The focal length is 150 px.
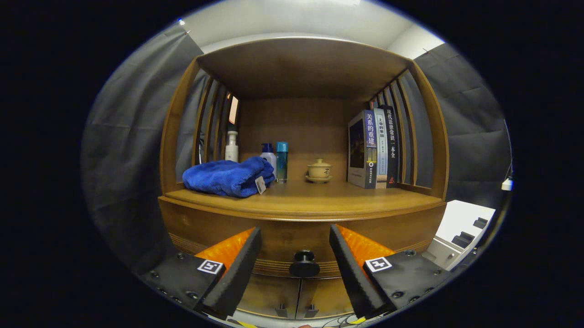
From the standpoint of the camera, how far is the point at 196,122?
30.7cm

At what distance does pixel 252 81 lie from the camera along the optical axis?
0.401 metres

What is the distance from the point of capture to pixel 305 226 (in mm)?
186

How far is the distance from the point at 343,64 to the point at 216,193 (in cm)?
48.0

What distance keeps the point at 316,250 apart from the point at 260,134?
0.506 m

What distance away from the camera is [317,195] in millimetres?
304

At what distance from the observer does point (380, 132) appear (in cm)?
35.3

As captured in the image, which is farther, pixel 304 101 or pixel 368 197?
pixel 304 101

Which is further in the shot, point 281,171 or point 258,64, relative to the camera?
point 281,171

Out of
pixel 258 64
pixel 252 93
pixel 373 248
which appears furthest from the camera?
pixel 252 93

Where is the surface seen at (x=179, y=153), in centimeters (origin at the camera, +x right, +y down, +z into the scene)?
(-77.0, -12.5, 75.4)

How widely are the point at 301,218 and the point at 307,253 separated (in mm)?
61

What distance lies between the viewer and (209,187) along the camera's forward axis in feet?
0.792

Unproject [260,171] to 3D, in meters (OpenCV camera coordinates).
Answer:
(-0.081, 0.004, 0.330)

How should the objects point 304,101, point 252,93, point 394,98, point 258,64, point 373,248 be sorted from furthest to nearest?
point 304,101
point 252,93
point 394,98
point 258,64
point 373,248

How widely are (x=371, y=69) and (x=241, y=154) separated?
57.5 cm

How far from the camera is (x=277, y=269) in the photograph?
17.7cm

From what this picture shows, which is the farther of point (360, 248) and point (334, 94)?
point (334, 94)

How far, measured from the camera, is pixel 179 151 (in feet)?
2.481

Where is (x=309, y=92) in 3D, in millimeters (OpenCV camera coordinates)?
(48, -339, 495)

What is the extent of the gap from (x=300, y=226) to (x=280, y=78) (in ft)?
1.554

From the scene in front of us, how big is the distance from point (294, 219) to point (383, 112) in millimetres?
404

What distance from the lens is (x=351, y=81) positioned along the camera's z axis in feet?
1.264
